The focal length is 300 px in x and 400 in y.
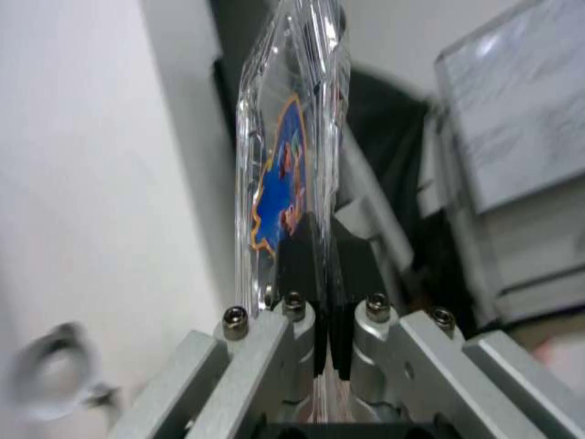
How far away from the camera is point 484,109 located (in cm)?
209.2

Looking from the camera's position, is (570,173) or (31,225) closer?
(31,225)

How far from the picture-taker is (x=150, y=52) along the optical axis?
685mm

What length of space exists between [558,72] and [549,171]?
488mm

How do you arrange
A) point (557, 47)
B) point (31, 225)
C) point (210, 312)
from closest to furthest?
point (210, 312)
point (31, 225)
point (557, 47)

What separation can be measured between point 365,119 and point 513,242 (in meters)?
1.992

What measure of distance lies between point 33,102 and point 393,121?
1.160 meters

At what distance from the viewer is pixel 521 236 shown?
2315 mm

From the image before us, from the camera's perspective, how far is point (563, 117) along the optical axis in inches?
76.31

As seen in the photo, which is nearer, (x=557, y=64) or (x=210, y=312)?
(x=210, y=312)

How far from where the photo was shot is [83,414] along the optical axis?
929mm

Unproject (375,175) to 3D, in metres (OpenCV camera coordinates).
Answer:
(0.295, -0.127, 1.075)

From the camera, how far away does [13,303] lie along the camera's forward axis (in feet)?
3.240

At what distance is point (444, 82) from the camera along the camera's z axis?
2.199m

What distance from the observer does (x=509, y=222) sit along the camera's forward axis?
2330 millimetres

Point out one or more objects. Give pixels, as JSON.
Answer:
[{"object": "lid", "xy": [277, 183]}]

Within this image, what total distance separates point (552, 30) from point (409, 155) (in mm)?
1687

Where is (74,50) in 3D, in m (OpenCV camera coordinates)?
(-0.576, -0.337, 0.765)
